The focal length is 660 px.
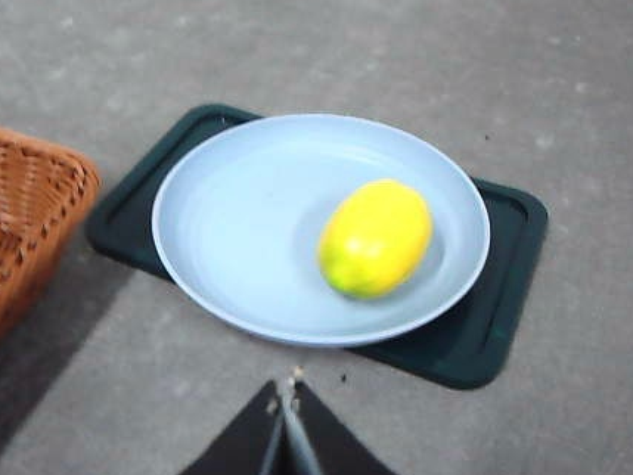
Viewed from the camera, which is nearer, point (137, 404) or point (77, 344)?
point (137, 404)

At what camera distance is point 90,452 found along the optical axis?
0.319 metres

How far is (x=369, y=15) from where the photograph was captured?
0.637 metres

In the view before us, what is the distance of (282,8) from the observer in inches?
25.27

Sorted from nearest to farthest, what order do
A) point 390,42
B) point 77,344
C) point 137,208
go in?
point 77,344 < point 137,208 < point 390,42

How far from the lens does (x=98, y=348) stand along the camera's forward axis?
361 mm

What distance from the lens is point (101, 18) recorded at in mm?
618

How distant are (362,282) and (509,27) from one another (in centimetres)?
38.0

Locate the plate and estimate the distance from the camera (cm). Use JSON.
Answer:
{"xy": [230, 213], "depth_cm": 42.5}

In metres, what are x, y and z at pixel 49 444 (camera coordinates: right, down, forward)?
(-0.132, 0.103, 0.321)

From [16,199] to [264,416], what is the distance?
1.132ft

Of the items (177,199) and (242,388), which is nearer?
(242,388)

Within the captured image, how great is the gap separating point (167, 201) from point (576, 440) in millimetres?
262

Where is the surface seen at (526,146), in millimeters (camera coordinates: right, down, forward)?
(154, -67, 504)

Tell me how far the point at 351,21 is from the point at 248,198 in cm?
27.1

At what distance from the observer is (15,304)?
34.0 cm

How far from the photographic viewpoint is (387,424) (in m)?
0.338

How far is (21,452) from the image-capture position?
31.7 cm
